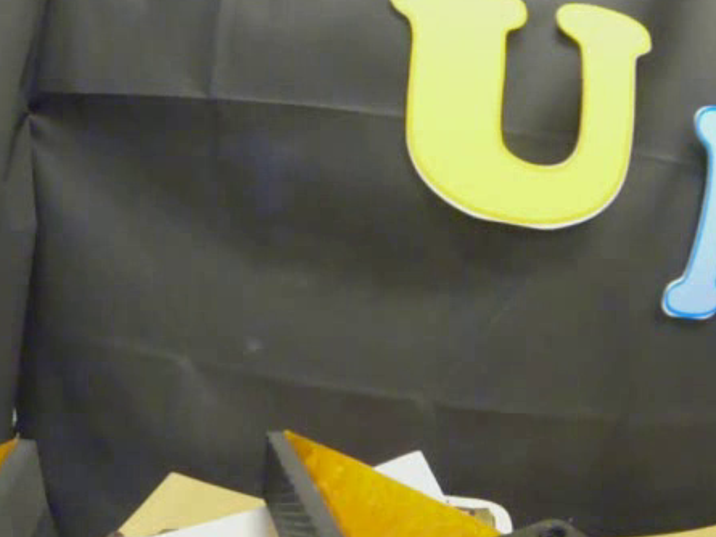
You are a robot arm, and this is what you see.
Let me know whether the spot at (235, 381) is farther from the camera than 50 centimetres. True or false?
True
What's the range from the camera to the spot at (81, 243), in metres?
0.661 metres
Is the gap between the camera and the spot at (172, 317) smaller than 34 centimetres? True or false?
False
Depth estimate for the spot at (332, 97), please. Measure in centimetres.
60.8 centimetres
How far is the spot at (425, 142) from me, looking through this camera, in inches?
24.3 inches
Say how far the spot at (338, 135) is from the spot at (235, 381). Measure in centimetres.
40.9 centimetres
